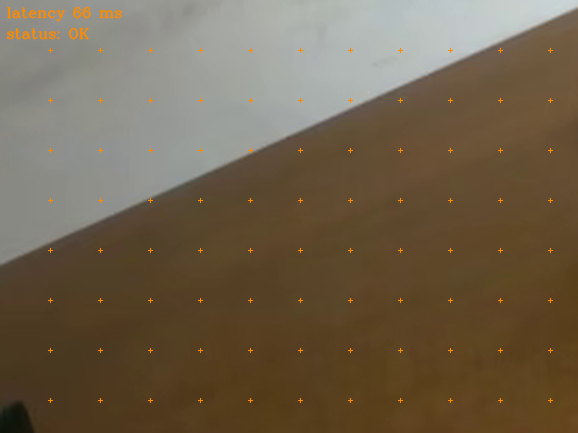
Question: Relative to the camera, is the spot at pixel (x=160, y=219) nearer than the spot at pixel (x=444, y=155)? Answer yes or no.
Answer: no

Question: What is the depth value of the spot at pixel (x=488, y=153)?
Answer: 19.1 in

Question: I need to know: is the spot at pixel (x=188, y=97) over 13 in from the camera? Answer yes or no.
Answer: yes

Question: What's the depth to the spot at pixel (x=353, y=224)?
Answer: 19.8 in

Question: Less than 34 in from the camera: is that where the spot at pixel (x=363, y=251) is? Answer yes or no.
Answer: yes

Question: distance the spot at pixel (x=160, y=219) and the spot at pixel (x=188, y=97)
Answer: 3.7 in

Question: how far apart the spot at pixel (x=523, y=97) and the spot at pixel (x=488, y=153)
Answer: 2.4 in

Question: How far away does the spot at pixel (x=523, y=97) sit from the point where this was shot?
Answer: 20.4 in

